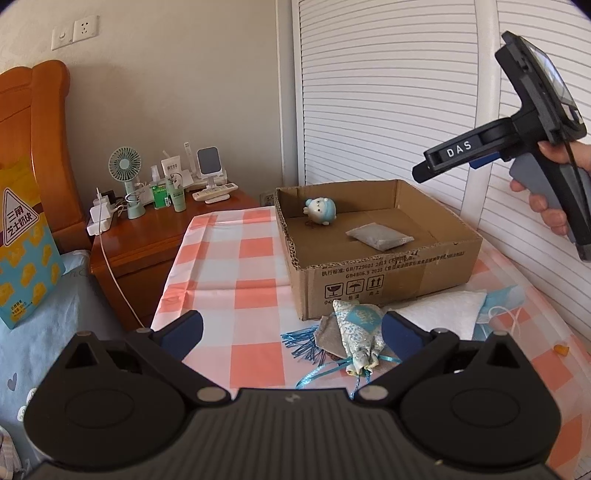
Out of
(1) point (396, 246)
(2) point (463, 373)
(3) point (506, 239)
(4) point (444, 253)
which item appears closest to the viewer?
(2) point (463, 373)

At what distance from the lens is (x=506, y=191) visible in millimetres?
413

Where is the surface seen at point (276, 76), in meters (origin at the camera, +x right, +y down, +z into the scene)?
(-0.060, -0.680, 0.941)

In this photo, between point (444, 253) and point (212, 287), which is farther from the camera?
point (212, 287)

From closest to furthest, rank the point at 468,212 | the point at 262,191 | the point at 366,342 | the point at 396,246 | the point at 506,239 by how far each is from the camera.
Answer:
the point at 366,342
the point at 396,246
the point at 506,239
the point at 468,212
the point at 262,191

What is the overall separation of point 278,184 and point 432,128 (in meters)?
0.746

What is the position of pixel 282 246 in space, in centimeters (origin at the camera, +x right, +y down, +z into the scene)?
(-1.6, -0.2, 44.5)

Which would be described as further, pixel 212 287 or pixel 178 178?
pixel 178 178

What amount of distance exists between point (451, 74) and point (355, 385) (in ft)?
2.076

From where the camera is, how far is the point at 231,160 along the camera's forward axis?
1.026m

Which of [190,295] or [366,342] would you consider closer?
[366,342]

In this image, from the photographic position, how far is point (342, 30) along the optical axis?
0.654 metres

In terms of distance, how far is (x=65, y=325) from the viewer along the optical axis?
0.398 meters

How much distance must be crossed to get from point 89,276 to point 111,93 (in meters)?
0.606

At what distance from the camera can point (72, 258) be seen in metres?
0.584

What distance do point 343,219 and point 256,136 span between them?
0.698 m

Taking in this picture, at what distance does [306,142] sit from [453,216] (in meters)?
0.804

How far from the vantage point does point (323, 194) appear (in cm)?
49.7

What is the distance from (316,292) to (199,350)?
0.146m

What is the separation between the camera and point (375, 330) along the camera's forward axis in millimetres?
234

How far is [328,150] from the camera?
0.950m

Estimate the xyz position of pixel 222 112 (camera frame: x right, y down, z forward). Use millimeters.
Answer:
(-258, -507, 913)

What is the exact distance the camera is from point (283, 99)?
98.9 cm
